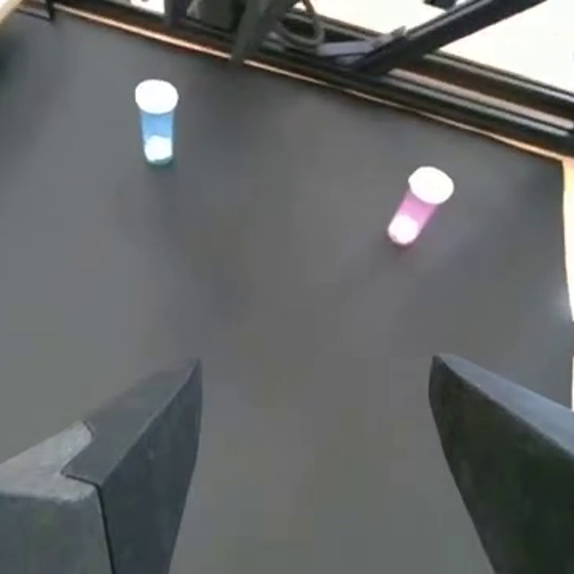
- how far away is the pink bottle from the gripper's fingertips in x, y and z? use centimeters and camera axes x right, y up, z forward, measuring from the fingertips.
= [10.4, 9.3, 24.9]
